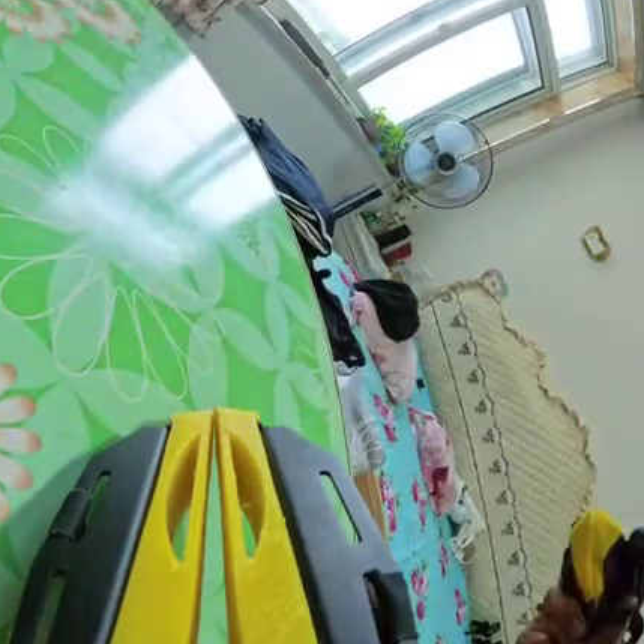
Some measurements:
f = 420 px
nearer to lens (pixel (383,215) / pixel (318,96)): pixel (318,96)
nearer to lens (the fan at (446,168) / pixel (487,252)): the fan at (446,168)
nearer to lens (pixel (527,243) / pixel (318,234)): pixel (318,234)
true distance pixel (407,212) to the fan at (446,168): 1.02 m
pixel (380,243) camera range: 3.98 m
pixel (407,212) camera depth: 3.92 m
